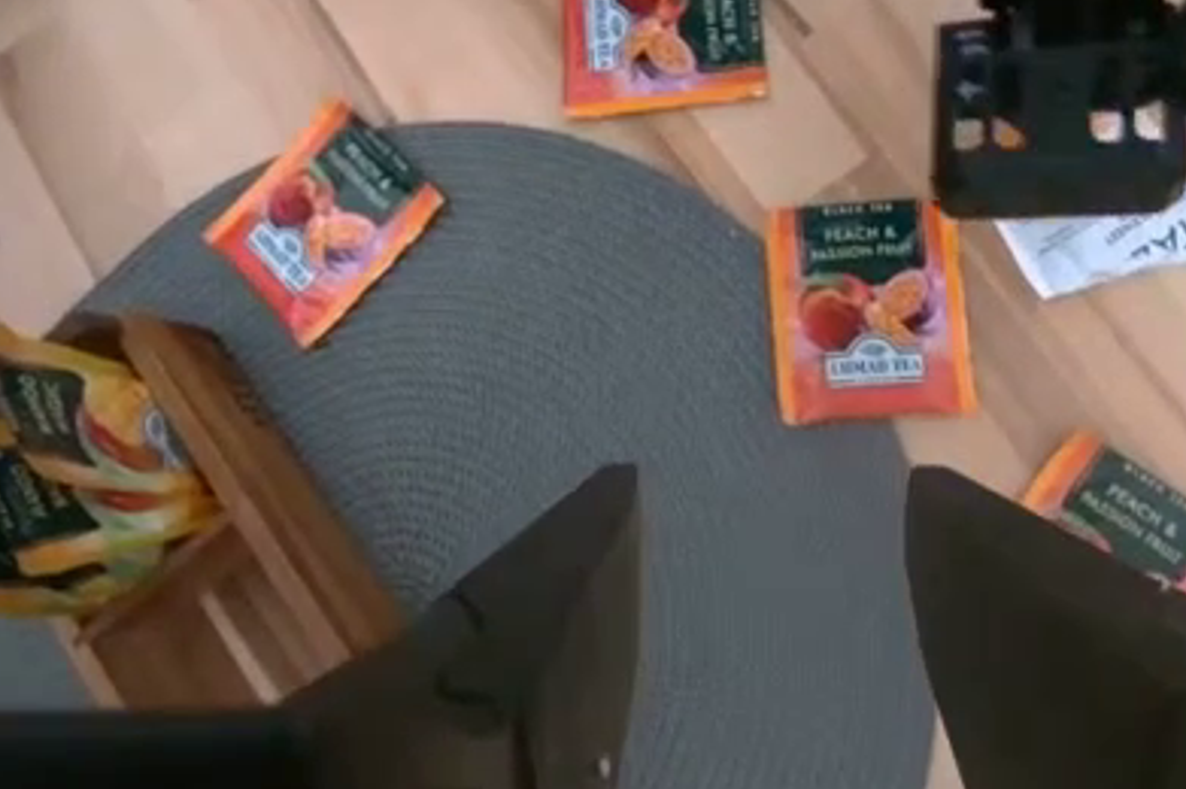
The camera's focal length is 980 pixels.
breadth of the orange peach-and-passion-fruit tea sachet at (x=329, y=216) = 75 mm
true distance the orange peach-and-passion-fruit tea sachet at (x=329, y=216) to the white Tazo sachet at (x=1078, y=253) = 272 mm
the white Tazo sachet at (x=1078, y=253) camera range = 327 mm
